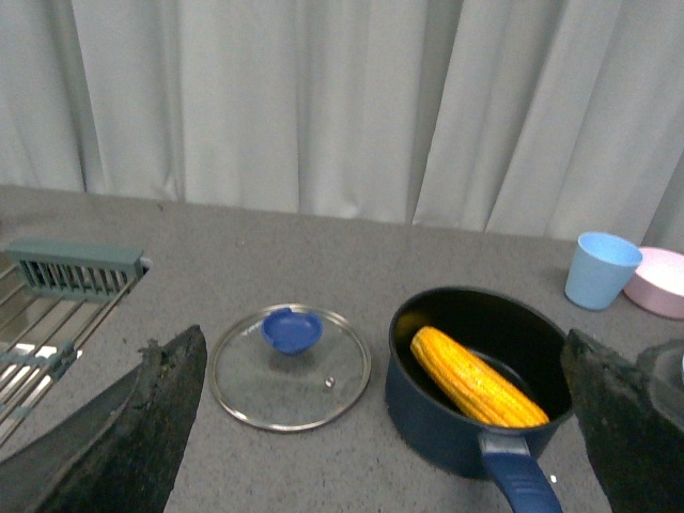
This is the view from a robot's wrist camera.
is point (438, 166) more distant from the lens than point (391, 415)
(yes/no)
Yes
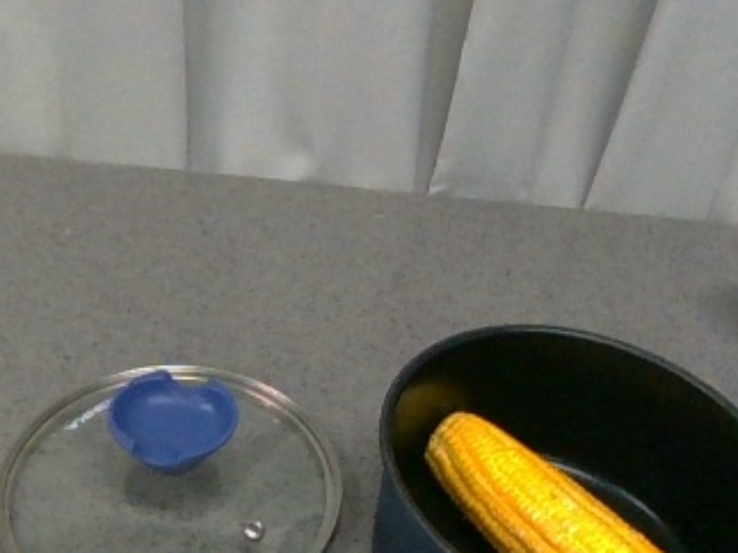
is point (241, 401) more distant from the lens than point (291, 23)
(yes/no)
No
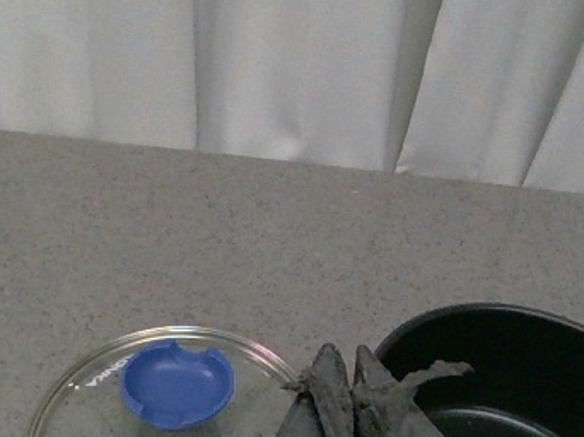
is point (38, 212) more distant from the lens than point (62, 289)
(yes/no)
Yes
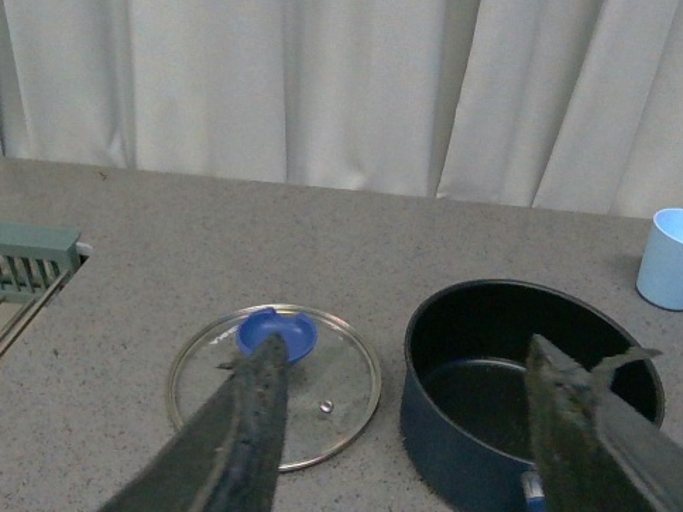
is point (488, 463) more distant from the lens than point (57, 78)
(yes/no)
No
